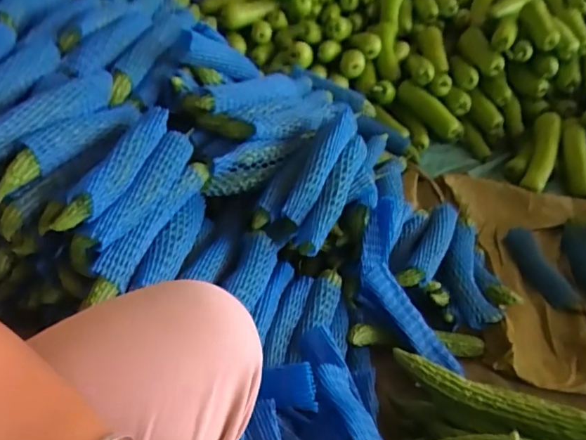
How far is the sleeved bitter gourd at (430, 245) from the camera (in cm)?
92.2
